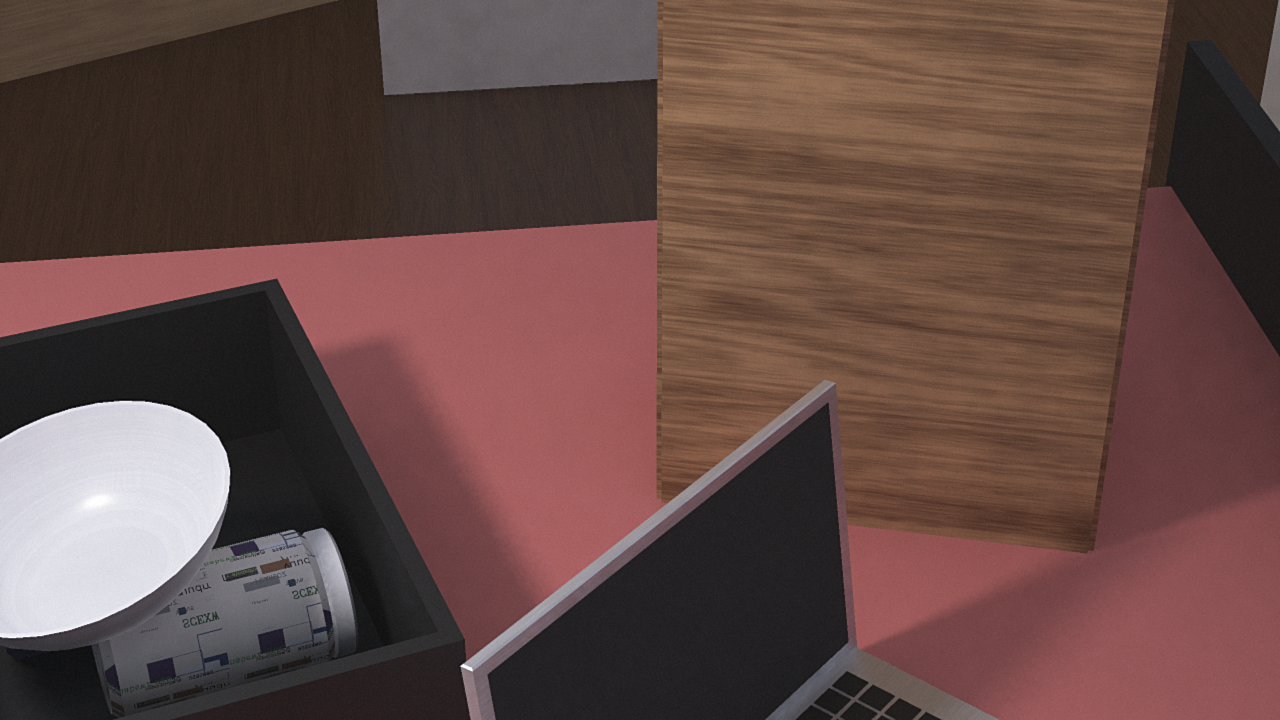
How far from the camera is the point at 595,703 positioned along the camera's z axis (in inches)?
45.83

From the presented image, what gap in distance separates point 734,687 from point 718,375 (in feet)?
0.806

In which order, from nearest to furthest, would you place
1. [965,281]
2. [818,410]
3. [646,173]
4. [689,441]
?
[818,410] < [965,281] < [689,441] < [646,173]

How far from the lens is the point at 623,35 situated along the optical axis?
371.6 centimetres

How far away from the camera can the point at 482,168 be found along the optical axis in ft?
11.568

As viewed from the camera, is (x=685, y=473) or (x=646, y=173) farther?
(x=646, y=173)

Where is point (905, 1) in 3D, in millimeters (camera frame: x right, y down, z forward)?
(152, -205, 1265)

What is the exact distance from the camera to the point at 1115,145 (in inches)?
50.80

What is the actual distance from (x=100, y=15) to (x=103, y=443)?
103.20 inches

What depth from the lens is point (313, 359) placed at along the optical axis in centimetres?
143.7

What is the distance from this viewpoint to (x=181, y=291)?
1727mm

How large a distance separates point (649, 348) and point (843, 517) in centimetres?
37.3

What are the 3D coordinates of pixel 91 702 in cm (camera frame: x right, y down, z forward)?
(-33.3, 20.8, 134.2)

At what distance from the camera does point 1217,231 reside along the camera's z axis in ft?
5.765

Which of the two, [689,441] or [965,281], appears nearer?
[965,281]

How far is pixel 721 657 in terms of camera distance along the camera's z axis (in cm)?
125.0

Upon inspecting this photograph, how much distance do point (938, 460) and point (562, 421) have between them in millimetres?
289
